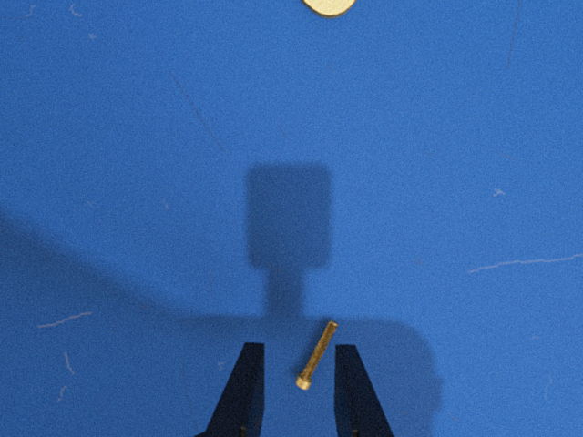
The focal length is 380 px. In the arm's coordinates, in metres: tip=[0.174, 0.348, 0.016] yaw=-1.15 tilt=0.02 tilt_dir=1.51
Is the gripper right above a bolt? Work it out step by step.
Bolt: at (316, 356)
Spot straight below the gripper: (301, 339)
Error right in the image: about 0.006 m
Error up in the image: about -0.005 m
Image right, in the arm's axes = (cos(yaw), sin(yaw)) = (cos(-1.15), sin(-1.15)) = (0.408, -0.913)
Image up, in the arm's axes = (-sin(yaw), cos(yaw)) = (0.913, 0.408)
Move = error right * image right + error up * image up = 0.006 * (0.408, -0.913) + (-0.005) * (0.913, 0.408) = (-0.002, -0.008) m
Goal = tip + move = (0.174, 0.348) + (-0.002, -0.008) = (0.172, 0.340) m
Distance to move = sqrt((-0.002)^2 + (-0.008)^2) = 0.008 m
Lined up (within 0.02 m)? 0.008 < 0.02, so yes
